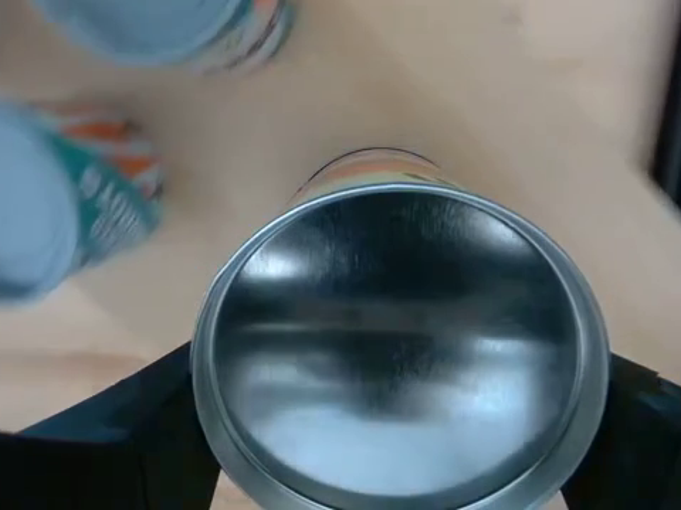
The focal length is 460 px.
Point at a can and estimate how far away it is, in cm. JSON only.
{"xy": [24, 183], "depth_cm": 13.9}
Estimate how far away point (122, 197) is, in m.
0.160
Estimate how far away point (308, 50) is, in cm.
16.9
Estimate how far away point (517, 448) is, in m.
0.077
